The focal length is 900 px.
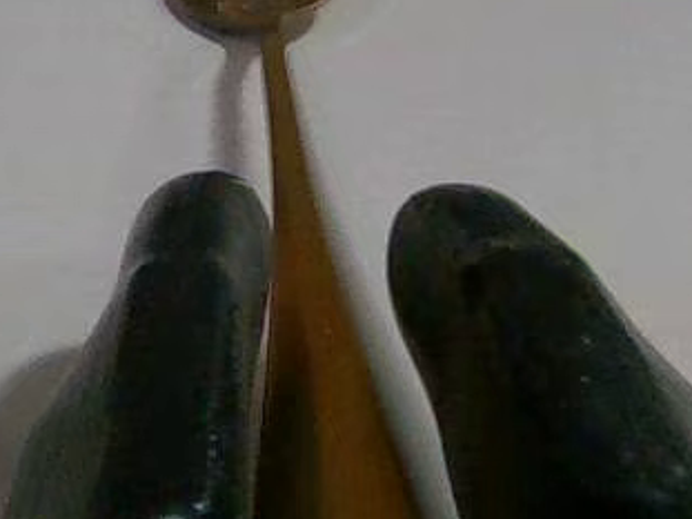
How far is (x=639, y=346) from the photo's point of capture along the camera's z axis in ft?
0.246

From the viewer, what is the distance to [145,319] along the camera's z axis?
7.0 cm

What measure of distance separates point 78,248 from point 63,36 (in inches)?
2.41

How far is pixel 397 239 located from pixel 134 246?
0.097 ft

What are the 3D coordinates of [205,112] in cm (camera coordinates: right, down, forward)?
(-2.5, -2.6, 15.5)

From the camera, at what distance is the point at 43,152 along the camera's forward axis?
0.141m

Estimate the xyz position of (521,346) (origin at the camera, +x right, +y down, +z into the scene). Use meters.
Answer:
(0.014, 0.007, 0.073)

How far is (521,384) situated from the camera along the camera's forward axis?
0.071 m

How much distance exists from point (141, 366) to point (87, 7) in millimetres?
131

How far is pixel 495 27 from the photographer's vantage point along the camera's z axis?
0.634ft

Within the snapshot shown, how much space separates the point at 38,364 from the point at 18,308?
0.033ft

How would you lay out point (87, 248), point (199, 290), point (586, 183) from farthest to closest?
point (586, 183), point (87, 248), point (199, 290)

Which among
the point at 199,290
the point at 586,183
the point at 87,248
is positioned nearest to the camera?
the point at 199,290

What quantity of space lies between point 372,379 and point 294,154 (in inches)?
1.83

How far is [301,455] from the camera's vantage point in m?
0.105

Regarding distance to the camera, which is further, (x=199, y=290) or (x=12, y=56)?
(x=12, y=56)

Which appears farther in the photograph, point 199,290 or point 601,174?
point 601,174

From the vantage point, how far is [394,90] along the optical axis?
0.169 m

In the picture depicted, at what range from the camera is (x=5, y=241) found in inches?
4.92

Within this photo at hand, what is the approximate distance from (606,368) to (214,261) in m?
0.033

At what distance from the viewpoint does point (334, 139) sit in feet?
0.504

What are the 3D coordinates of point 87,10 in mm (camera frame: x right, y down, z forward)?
(-53, -51, 176)

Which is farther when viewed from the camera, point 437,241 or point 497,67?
point 497,67
